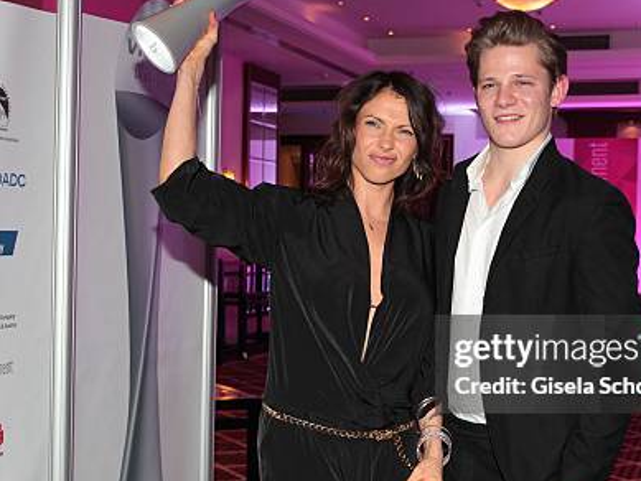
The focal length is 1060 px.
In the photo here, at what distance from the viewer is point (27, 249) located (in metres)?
2.22

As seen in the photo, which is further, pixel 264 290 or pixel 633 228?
pixel 264 290

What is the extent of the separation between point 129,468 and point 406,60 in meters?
9.85

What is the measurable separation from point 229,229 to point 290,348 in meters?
0.28

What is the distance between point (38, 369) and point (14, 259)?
10.3 inches

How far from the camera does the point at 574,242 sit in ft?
6.32

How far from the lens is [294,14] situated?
10.3 m

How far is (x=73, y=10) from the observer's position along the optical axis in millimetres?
2203

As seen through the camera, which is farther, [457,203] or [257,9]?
[257,9]

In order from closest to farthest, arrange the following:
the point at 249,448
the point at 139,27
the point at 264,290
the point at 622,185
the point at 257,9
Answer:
the point at 139,27 → the point at 249,448 → the point at 257,9 → the point at 264,290 → the point at 622,185

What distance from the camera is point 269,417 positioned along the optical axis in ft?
7.22

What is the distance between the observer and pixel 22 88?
215cm

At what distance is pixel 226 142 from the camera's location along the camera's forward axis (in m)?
11.7

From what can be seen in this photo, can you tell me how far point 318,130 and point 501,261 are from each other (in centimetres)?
1620

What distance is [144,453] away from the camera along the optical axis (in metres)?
2.65

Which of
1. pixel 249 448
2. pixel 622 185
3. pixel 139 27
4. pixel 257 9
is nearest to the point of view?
pixel 139 27

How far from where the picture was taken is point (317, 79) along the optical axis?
14.0 meters

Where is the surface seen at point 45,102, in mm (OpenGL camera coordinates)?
(-576, 288, -2228)

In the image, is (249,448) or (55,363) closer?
(55,363)

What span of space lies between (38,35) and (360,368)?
0.95 metres

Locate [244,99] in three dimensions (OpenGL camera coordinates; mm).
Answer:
(-882, 1642, -12339)

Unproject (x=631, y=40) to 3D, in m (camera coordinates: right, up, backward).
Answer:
(3.37, 2.16, -11.36)

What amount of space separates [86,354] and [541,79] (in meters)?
1.19
